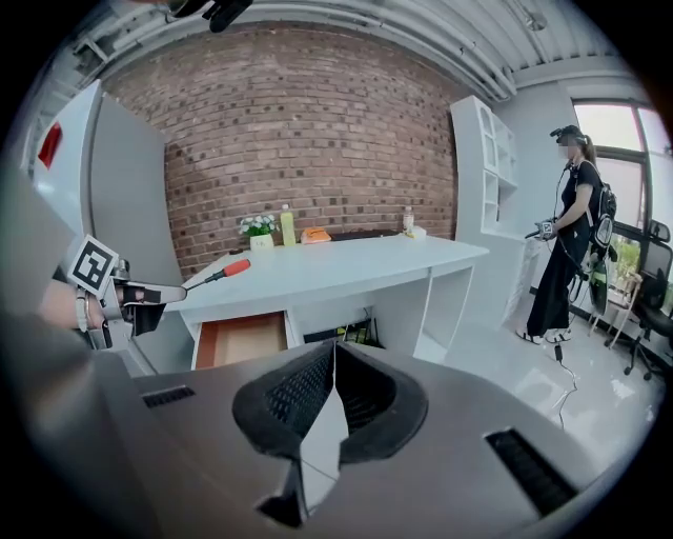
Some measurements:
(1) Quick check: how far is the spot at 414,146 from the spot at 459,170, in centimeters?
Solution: 46.9cm
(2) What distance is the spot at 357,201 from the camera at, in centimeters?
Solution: 96.2cm
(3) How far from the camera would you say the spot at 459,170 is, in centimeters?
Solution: 102.9cm
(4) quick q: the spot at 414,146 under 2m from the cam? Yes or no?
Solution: yes
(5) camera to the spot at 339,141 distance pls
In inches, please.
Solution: 32.0in
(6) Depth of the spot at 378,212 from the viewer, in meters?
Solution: 1.024m
